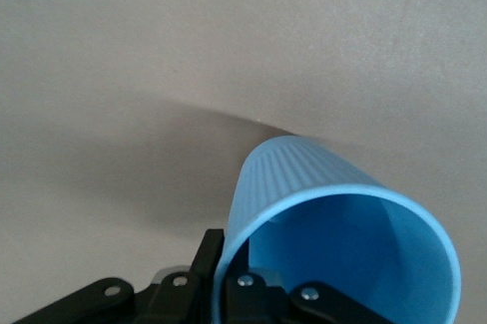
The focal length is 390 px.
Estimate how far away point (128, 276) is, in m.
0.24
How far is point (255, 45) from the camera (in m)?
0.21
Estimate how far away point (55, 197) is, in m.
0.22
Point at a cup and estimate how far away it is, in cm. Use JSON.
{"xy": [317, 219], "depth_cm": 22.2}
